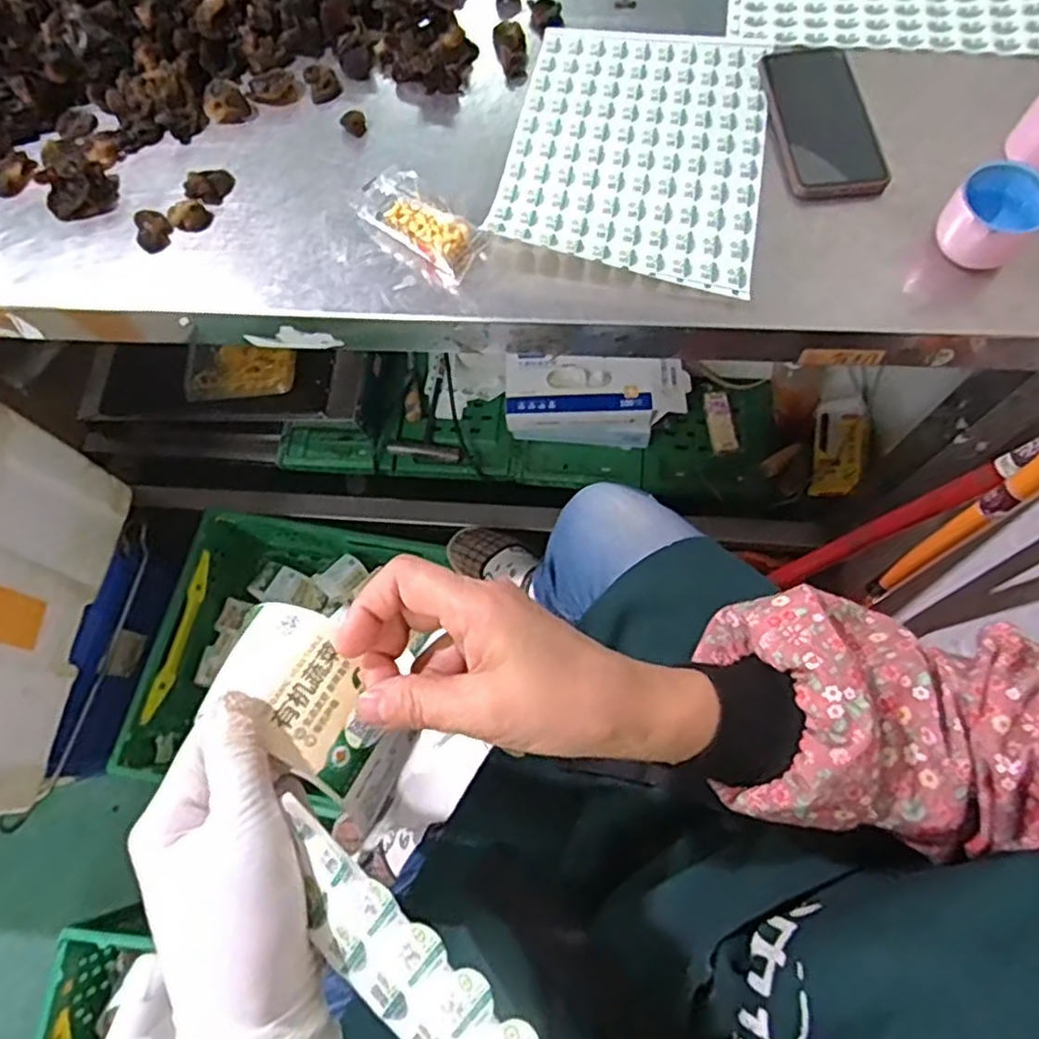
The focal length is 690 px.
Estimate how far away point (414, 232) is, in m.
0.551
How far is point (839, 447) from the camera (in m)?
1.011
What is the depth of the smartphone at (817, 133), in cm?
58.4
